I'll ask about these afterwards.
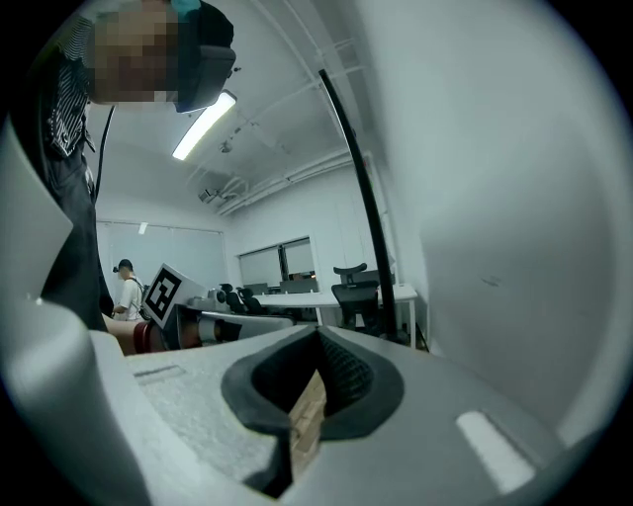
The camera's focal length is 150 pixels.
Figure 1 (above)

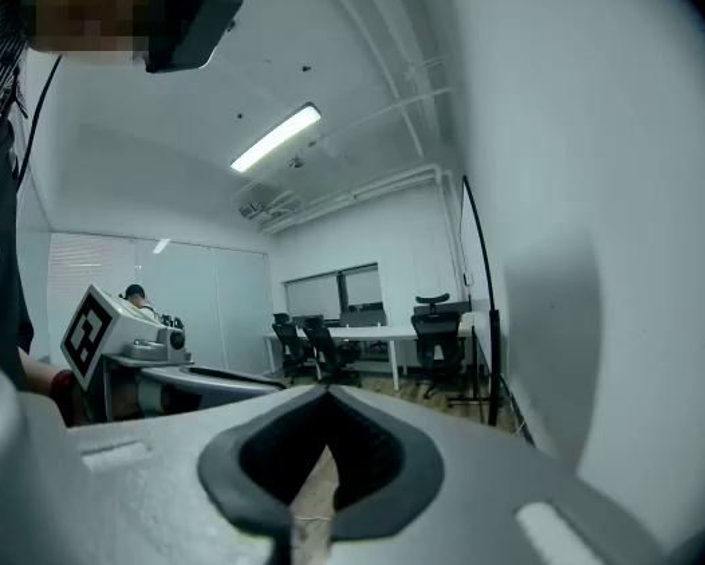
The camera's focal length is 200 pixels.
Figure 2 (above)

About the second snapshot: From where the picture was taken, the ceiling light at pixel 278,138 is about 5.4 ft away.
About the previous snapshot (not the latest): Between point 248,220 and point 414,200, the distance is 10.1 ft.
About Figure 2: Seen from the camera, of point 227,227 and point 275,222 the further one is point 275,222.
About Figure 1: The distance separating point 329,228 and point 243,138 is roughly 7.2 ft.
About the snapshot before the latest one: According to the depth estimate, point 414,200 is 4.2 ft from the camera.
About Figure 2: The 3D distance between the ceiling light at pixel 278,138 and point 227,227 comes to 6.8 ft.
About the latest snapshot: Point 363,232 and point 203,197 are 9.1 ft apart.
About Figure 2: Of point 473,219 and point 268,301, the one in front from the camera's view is point 473,219.
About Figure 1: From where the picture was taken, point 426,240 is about 3.9 ft away.
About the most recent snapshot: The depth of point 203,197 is 8.8 ft.
